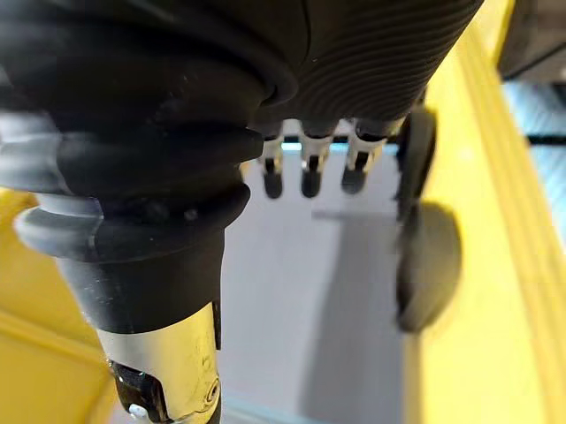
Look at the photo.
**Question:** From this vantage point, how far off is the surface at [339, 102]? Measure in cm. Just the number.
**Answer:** 8.6

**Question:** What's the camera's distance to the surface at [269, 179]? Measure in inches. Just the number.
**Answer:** 6.6

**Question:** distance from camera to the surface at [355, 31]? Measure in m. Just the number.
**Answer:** 0.063

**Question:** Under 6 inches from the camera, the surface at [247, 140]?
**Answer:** Yes

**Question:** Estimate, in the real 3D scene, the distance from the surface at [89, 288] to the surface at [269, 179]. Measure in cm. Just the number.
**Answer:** 11.8

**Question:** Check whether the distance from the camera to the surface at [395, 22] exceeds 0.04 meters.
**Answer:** Yes

